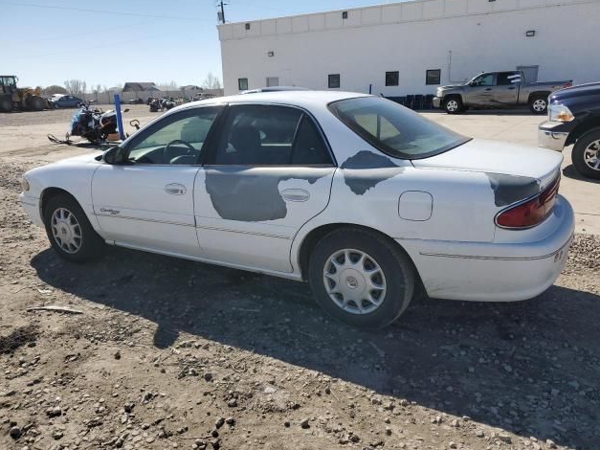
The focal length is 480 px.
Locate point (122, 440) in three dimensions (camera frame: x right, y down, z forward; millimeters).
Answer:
(-878, 1064, 2359)

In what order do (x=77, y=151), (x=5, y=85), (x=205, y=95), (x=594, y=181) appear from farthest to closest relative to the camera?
(x=205, y=95) → (x=5, y=85) → (x=77, y=151) → (x=594, y=181)

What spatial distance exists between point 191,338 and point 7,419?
3.69 feet

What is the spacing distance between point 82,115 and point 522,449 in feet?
48.1

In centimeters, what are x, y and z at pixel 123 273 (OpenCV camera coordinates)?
(-161, 44, 438)

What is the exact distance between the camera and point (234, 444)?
7.58 ft

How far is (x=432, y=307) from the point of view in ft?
11.7

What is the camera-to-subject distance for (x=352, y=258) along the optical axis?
3164 mm

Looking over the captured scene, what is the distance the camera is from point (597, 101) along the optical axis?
6.78m

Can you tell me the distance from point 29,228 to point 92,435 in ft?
14.0

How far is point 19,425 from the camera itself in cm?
248

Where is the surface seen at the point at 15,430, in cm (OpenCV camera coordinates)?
(-144, 104, 243)

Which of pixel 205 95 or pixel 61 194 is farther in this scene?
pixel 205 95

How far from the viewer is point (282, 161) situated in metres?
3.32

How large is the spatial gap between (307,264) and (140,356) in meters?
1.26

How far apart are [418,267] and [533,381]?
89cm

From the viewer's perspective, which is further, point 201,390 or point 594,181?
point 594,181

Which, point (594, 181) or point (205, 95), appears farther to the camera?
point (205, 95)

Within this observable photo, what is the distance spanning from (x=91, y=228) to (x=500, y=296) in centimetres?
348

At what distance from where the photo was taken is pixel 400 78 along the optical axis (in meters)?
26.9

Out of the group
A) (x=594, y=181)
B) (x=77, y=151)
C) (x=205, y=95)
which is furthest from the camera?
(x=205, y=95)

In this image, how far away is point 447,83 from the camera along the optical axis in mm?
25758

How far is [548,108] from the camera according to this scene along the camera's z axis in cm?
746
